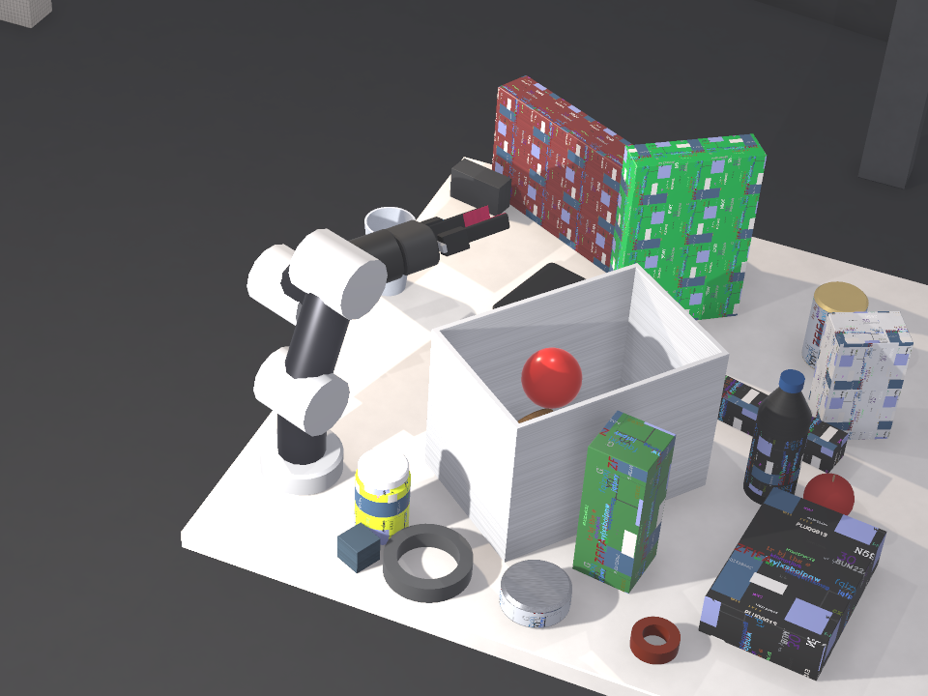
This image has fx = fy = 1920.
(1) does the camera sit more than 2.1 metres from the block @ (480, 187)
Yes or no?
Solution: yes
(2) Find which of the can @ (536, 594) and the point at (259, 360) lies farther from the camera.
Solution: My answer is the point at (259, 360).
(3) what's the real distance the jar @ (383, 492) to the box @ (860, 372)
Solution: 0.65 metres
